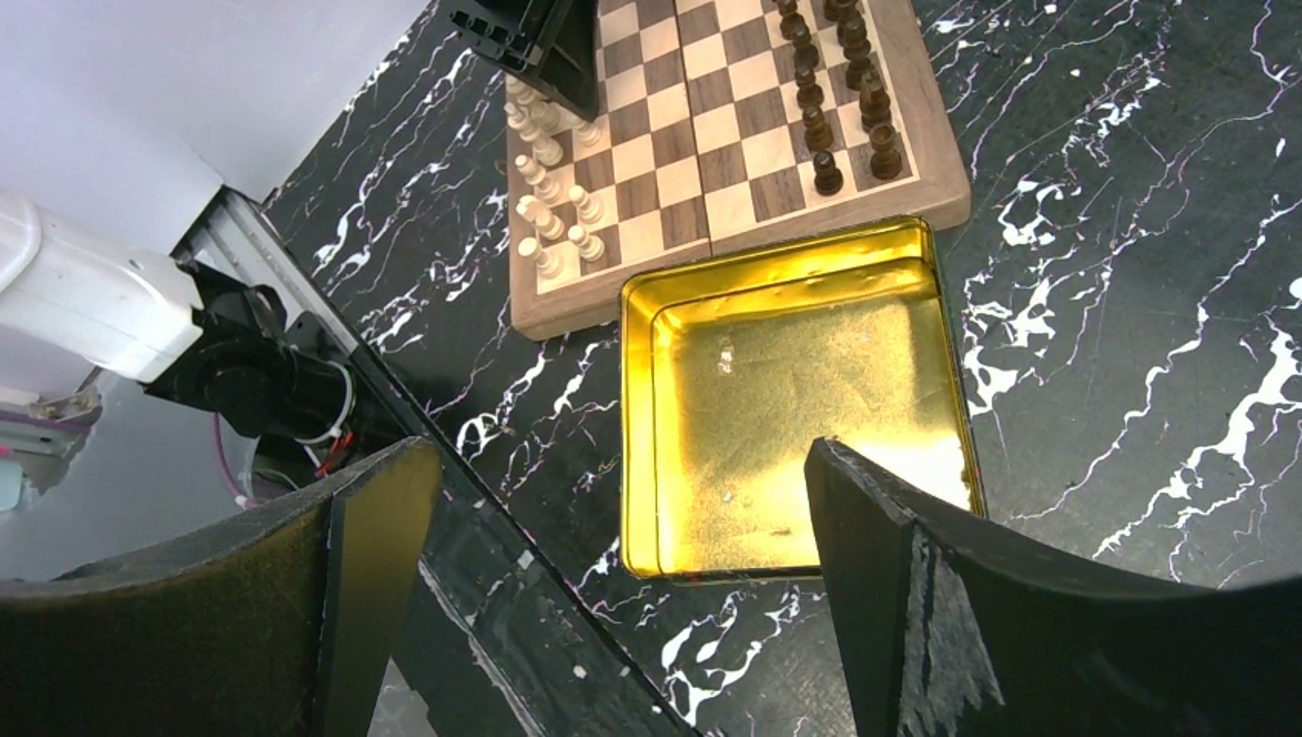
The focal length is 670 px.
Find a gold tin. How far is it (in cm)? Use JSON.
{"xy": [788, 344], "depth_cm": 38.7}
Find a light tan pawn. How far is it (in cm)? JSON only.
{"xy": [544, 260], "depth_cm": 43.0}
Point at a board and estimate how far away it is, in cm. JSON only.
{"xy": [693, 169], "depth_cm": 42.2}
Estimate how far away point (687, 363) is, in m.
0.41
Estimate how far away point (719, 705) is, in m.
0.35
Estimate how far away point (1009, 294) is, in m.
0.35
